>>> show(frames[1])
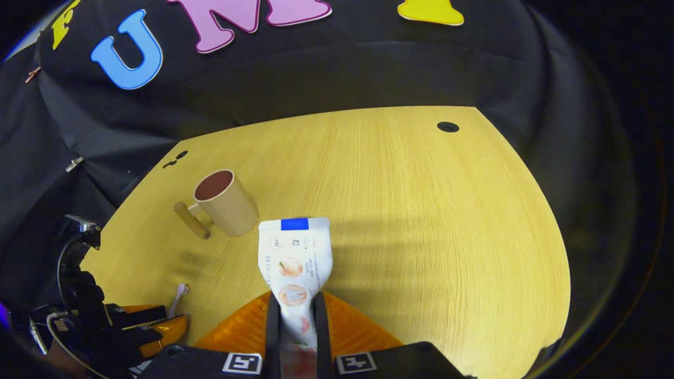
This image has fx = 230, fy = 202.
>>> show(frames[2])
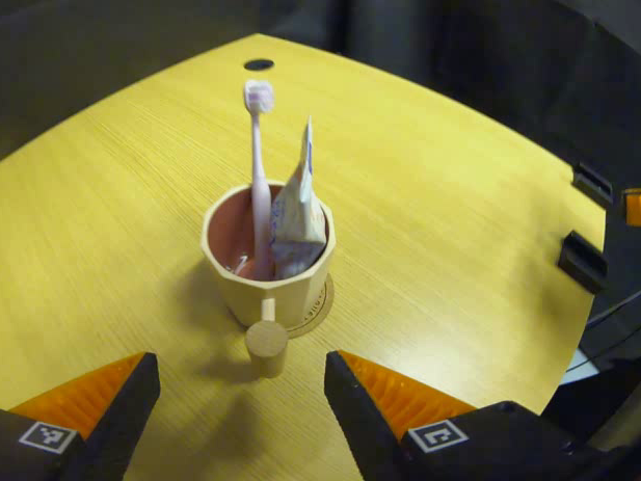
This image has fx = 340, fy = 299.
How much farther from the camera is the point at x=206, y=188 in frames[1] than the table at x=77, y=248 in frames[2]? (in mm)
80 mm
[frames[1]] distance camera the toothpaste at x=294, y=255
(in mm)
125 mm
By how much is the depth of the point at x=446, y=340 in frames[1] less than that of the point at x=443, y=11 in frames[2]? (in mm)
431 mm
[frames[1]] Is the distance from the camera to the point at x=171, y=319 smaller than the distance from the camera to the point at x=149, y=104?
yes
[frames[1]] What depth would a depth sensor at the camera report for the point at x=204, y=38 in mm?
376 mm
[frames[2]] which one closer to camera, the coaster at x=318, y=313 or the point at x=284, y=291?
the point at x=284, y=291
